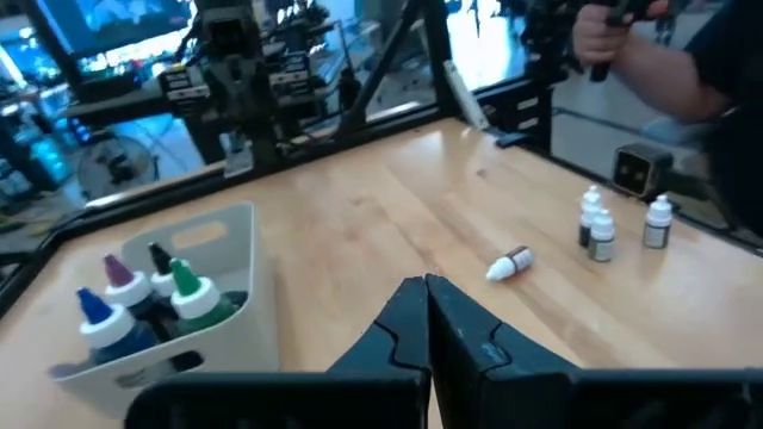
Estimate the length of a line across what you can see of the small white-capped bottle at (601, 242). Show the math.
Actual size ≈ 4.6 cm
Opposite edges: (600, 261), (603, 209)
Apparent size = √((603 - 600)² + (261 - 209)²) = 52 px
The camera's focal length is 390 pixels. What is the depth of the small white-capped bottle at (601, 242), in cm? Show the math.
Distance from the camera = focal length × actual size / apparent size = 390 × 4.6 / 52 = 34.5 cm
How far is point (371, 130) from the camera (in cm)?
74.9
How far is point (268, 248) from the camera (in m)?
0.484
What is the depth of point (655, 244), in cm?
33.8
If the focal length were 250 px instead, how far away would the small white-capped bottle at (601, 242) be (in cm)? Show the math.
Distance from the camera = focal length × actual size / apparent size = 250 × 4.6 / 52 = 22.1 cm
